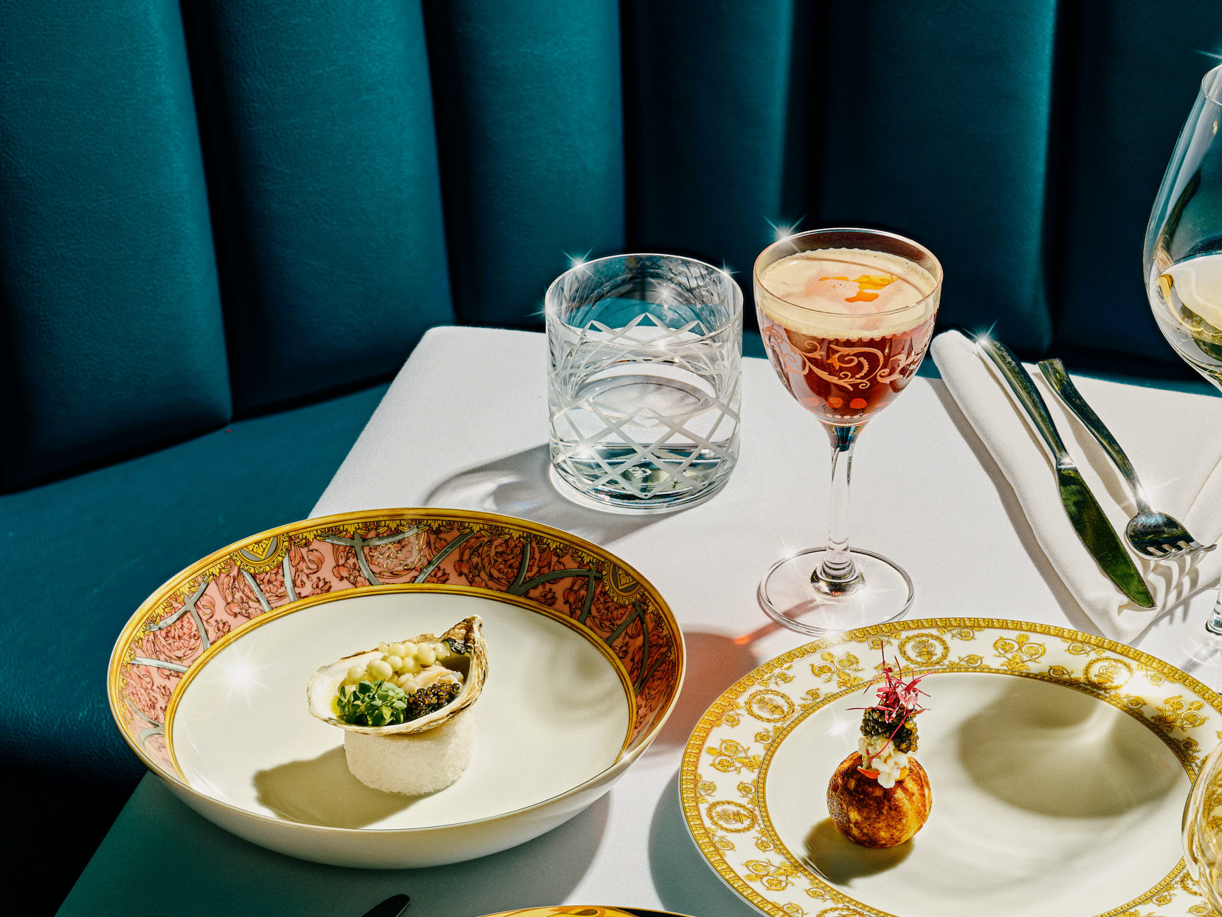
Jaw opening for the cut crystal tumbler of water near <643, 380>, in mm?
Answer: 84mm
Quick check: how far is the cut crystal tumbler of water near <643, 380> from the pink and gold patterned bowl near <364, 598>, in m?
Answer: 0.194m
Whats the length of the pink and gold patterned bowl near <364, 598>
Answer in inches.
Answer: 8.7in
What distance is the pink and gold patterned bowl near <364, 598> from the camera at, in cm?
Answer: 105.1cm
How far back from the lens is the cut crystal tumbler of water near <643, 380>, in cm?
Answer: 116.8cm
